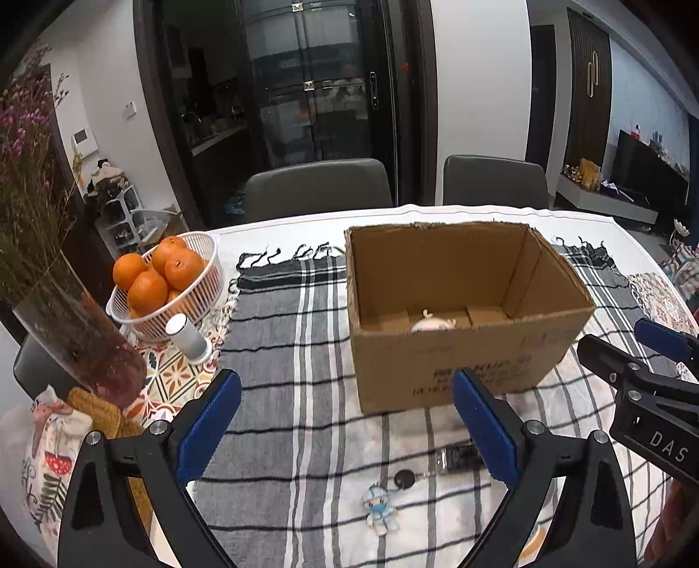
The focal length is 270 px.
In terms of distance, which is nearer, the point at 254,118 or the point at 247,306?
the point at 247,306

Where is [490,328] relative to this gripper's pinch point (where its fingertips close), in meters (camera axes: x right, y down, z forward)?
(0.103, -0.012, 0.040)

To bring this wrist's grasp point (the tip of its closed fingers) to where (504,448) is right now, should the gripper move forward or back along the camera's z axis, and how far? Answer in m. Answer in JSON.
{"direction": "back", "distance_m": 0.070}

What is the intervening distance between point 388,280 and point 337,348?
0.368 ft

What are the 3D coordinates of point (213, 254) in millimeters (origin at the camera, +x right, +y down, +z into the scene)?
(-228, -74, 419)

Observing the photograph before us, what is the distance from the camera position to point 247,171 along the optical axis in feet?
7.409

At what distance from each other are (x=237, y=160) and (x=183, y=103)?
90.6 cm

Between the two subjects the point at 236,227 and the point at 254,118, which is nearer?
the point at 236,227

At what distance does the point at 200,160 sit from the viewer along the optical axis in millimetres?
1498

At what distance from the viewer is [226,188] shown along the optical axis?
6.216 ft

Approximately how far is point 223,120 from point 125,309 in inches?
120.68

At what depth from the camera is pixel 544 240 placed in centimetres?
24.4

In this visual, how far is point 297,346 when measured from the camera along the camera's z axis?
362 millimetres

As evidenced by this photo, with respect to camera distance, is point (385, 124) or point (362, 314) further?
point (385, 124)

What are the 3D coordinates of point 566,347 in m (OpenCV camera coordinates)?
(0.222, 0.050, 0.200)

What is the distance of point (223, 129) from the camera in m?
2.351

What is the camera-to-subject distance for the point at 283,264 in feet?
1.637

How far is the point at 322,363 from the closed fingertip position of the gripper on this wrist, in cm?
21.6

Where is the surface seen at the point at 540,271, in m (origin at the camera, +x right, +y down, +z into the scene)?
(0.232, -0.031, 0.259)

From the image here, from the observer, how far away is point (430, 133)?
115.9cm

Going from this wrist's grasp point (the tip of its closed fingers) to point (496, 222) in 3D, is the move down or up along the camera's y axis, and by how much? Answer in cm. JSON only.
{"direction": "up", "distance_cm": 12.2}

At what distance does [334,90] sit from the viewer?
3.602 feet

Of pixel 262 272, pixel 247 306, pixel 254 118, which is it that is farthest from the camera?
pixel 254 118

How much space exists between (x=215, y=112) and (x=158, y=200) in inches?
75.42

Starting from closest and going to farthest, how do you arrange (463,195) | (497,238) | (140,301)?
(497,238) → (140,301) → (463,195)

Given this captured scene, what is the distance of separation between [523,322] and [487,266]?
0.163m

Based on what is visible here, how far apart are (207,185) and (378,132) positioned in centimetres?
122.0
